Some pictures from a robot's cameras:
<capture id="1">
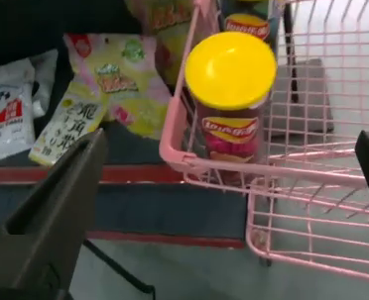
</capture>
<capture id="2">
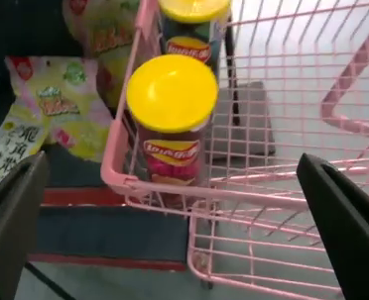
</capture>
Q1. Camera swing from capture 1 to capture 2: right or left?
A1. right

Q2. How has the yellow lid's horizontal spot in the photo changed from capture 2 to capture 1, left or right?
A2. right

